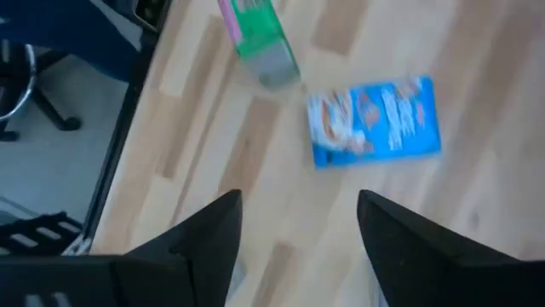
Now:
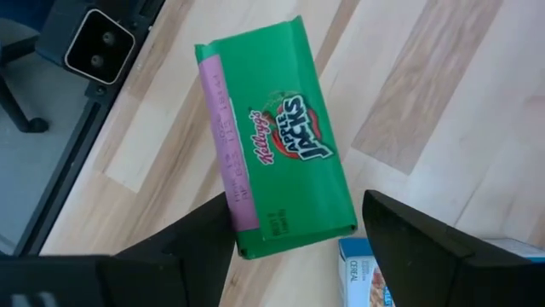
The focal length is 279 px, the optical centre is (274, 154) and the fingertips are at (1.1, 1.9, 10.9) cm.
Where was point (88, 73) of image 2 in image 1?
[144, 20]
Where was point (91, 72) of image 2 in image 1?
[145, 19]
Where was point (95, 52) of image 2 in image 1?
[145, 6]
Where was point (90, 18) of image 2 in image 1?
out of view
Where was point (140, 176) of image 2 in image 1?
[181, 83]
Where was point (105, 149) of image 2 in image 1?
[156, 72]
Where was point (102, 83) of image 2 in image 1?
[150, 29]
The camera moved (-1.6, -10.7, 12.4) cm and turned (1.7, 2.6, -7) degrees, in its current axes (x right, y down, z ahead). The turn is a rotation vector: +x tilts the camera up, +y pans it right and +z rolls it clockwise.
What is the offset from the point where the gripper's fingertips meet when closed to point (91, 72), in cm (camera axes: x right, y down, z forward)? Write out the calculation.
Match in image 1: (145, 19)
Lens distortion: small
With the camera's turn undone = (145, 19) rotated by (-1.7, -2.6, 7) degrees = (149, 11)
Shift in y = 11 − 72 = -61 px
Pixels from centre = 11 − 154 = -143 px
Depth = (focal length × move down − pixels from centre × move ahead) ÷ shift = (279 × (-10.7) − (-143) × 12.4) ÷ (-61) = (-2985.3 − (-1773.2)) ÷ (-61) = -1212.1 ÷ (-61) = 19.9 cm
Right of the camera ≈ -13.2 cm
Down from the camera ≈ -5.9 cm
Offset = (right, down, depth) − fingertips = (-13.2, -5.9, 19.9) − (1.1, 1.9, 10.9) = (-14.3, -7.8, 9.0) cm
Would the fingertips close on that exact spot? no
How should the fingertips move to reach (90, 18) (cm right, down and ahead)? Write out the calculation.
Match in image 1: out of view, so can't triangulate
Depth by eye ≈ 17.4 cm
Right of the camera ≈ -11.6 cm
Down from the camera ≈ -8.6 cm
Offset = (right, down, depth) − fingertips = (-11.6, -8.6, 17.4) − (1.1, 1.9, 10.9) = (-12.7, -10.5, 6.5) cm
Would the fingertips close on that exact spot? no
